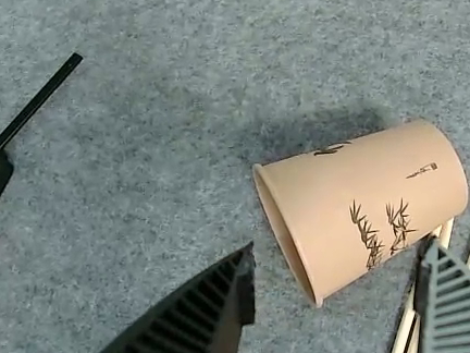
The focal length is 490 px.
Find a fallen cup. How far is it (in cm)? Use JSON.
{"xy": [362, 209], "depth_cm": 21.4}
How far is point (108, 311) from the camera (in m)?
0.28
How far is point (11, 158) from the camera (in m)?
0.31
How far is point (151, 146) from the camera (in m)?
0.30
